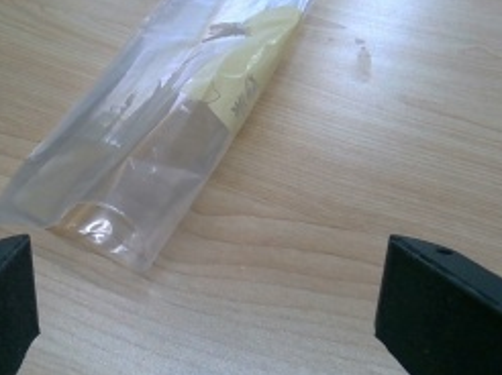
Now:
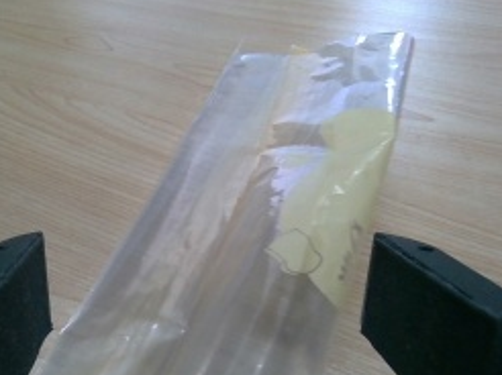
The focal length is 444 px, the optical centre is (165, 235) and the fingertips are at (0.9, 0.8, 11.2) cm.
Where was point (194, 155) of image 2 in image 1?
[143, 48]
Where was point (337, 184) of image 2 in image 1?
[244, 55]
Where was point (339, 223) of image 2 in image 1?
[239, 77]
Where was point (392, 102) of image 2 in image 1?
[303, 2]
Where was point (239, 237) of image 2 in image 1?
[166, 94]
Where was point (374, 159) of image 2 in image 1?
[277, 40]
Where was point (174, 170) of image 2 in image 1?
[125, 57]
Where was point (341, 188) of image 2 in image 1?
[247, 58]
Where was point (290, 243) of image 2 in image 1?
[197, 86]
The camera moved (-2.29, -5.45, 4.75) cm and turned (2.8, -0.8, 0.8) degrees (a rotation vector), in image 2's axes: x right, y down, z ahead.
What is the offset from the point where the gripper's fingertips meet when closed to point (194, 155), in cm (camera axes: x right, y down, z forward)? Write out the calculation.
Match in image 1: (143, 48)
Lens distortion: small
Corrected for the turn = (143, 48) rotated by (-2.8, 0.8, -0.8) degrees = (147, 73)
Shift in y = 73 − 155 = -82 px
Pixels from centre = 73 − 235 = -162 px
Depth = (focal length × move down − pixels from centre × move ahead) ÷ shift = (444 × (-5.45) − (-162) × 4.75) ÷ (-82) = (-2419.8 − (-769.5)) ÷ (-82) = -1650.3 ÷ (-82) = 20.1 cm
Right of the camera = (x − centre x) × depth ÷ focal length = (194 − 165) × 20.1 ÷ 444 = 1.3 cm
Down from the camera = (y − centre y) × depth ÷ focal length = (155 − 235) × 20.1 ÷ 444 = -3.6 cm
Offset = (right, down, depth) − fingertips = (1.3, -3.6, 20.1) − (0.9, 0.8, 11.2) = (0.4, -4.4, 8.9) cm
Is that point where the fingertips would close? no
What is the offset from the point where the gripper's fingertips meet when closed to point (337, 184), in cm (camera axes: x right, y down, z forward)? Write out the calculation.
Match in image 1: (244, 55)
Lens distortion: small
Corrected for the turn = (244, 55) rotated by (-2.8, 0.8, -0.8) degrees = (247, 78)
Shift in y = 78 − 184 = -106 px
Pixels from centre = 78 − 235 = -157 px
Depth = (focal length × move down − pixels from centre × move ahead) ÷ shift = (444 × (-5.45) − (-157) × 4.75) ÷ (-106) = (-2419.8 − (-745.75)) ÷ (-106) = -1674.05 ÷ (-106) = 15.8 cm
Right of the camera = (x − centre x) × depth ÷ focal length = (337 − 165) × 15.8 ÷ 444 = 6.1 cm
Down from the camera = (y − centre y) × depth ÷ focal length = (184 − 235) × 15.8 ÷ 444 = -1.8 cm
Offset = (right, down, depth) − fingertips = (6.1, -1.8, 15.8) − (0.9, 0.8, 11.2) = (5.2, -2.6, 4.6) cm
Is that point where the fingertips would close? no
